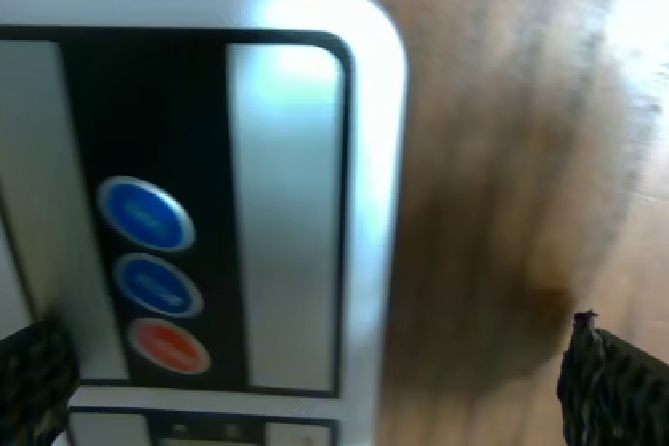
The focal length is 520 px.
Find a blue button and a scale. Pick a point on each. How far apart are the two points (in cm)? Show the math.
Blue button: at (145, 214), depth ≈ 8.1 cm
Scale: at (105, 141), depth ≈ 7.6 cm
Difference in the image plane ≈ 1.2 cm
Depth difference = 8.1 − 7.6 = 0.5 cm
Straight-line distance = √(difference in the image plane² + depth difference²) = √(1.2² + 0.5²) = 1.3 cm
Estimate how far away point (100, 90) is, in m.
0.07
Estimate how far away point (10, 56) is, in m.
0.07
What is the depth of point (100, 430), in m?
0.10
